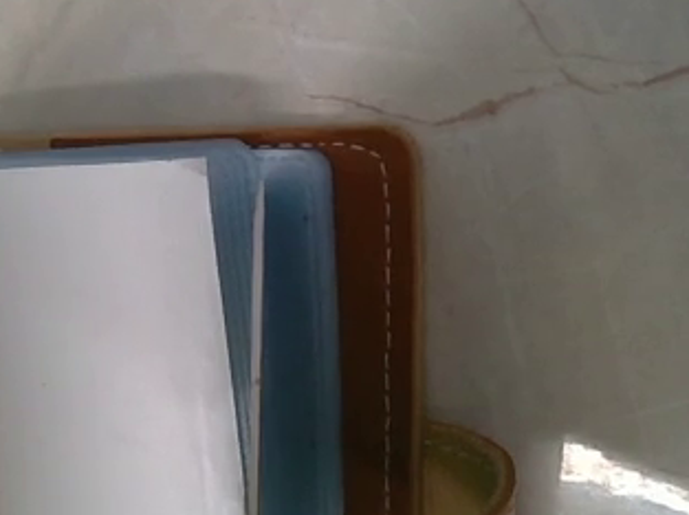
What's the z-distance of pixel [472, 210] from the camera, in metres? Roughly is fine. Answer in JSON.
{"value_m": 0.11}
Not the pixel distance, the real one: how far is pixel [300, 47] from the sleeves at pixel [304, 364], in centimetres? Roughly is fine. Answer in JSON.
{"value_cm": 4}
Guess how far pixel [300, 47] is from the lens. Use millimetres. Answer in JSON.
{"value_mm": 118}
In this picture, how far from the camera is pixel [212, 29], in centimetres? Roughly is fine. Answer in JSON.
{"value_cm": 12}
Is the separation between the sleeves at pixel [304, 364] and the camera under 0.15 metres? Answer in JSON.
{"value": true}
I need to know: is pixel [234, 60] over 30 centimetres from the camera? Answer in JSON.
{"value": false}
